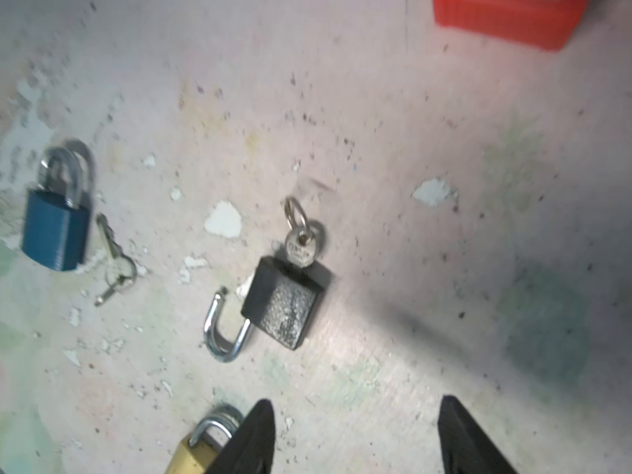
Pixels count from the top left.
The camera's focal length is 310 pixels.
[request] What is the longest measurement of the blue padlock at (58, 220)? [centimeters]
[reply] Approximately 6.3 centimeters.
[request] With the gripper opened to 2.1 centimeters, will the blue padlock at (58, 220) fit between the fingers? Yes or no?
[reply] No.
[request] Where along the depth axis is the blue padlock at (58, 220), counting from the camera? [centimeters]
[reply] Depth: 17.1 centimeters.
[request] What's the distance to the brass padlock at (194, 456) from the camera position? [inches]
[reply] The brass padlock at (194, 456) sits about 6.3 inches away.
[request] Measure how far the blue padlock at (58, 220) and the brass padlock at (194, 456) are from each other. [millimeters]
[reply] My estimate is 142 millimeters.
